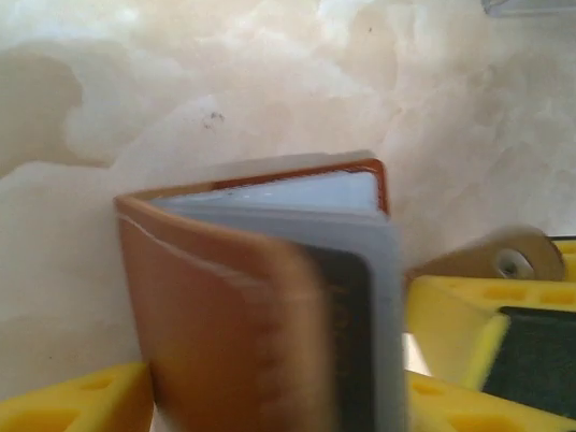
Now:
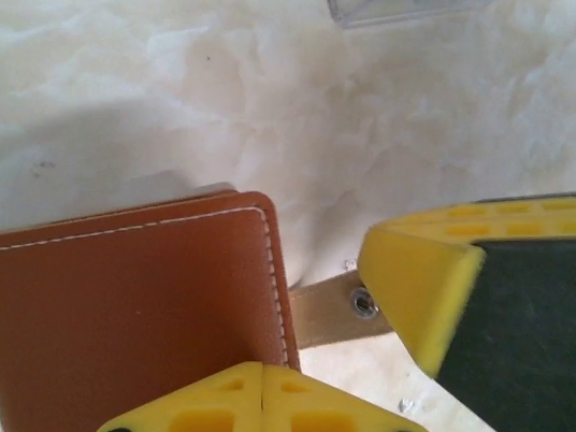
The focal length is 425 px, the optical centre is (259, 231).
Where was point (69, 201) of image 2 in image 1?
[231, 157]
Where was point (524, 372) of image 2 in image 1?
moved
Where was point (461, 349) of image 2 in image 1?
moved
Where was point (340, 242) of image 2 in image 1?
[458, 235]
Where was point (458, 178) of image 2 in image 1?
[569, 186]
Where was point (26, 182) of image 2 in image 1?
[196, 131]
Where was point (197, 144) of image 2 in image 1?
[349, 116]
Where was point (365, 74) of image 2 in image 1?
[503, 67]
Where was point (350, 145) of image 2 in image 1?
[481, 138]
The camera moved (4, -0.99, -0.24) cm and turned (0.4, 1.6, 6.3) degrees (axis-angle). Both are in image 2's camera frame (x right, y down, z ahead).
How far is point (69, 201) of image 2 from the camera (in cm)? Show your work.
Same point in image 1: (231, 157)
Lens distortion: small
Corrected for the turn = (231, 157) rotated by (-0.4, -1.6, -6.3) degrees = (211, 164)
Disparity in x = 211 - 69 = 142 px
Pixels from centre = 211 - 259 = -48 px
Depth = (focal length · move right - pixels from centre · move ahead) / disparity = (425 · 4 - (-48) · (-0.24)) / 142 = (1700 - 11.52) / 142 = 1688.48 / 142 = 11.9 cm
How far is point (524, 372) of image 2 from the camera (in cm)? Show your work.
Same point in image 1: it moved, so can't triangulate
Depth ≈ 9.2 cm
